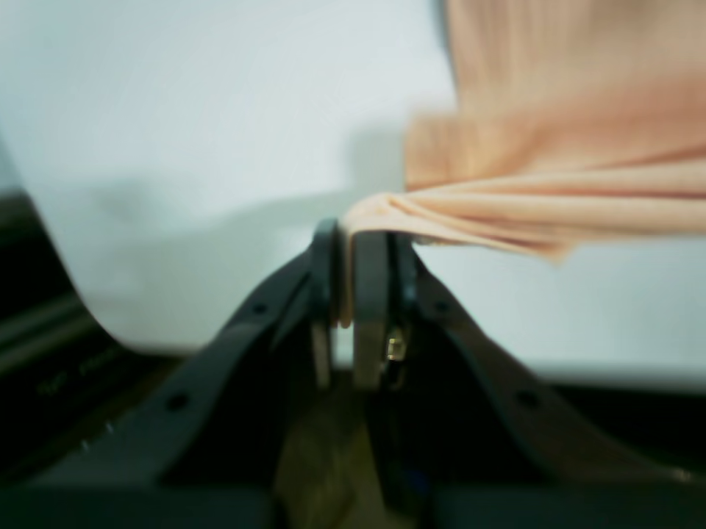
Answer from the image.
depth to the surface at (x=692, y=181): 5 in
the surface at (x=287, y=76)-the surface at (x=668, y=245) closer to camera: The surface at (x=668, y=245)
camera depth of the surface at (x=384, y=291): 4 in
closest to lens, the surface at (x=375, y=323) or the surface at (x=468, y=503): The surface at (x=468, y=503)
Euclidean the surface at (x=468, y=503)–the surface at (x=489, y=56): 5 in
the surface at (x=489, y=56) observed depth: 5 in
